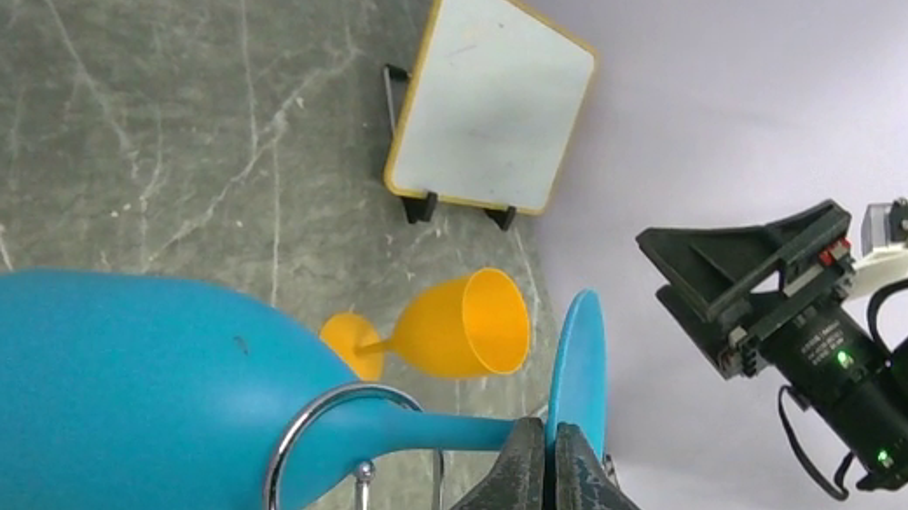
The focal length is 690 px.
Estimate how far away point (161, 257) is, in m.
0.476
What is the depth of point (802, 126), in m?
0.771
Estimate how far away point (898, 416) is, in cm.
39.3
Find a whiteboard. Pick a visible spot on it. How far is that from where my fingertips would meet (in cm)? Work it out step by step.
Where the fingertips would meet: at (562, 426), depth ~ 14.9 cm
Whiteboard: at (498, 86), depth ~ 70.6 cm
Ahead = object depth - fingertip depth = 70.6 - 14.9 = 55.7 cm
Right of the fingertips ~ -6.2 cm
Down from the fingertips ~ -28.1 cm
Distance = sqrt(ahead**2 + right**2 + down**2) = sqrt(55.7**2 + (-6.2)**2 + (-28.1)**2) = 62.7 cm
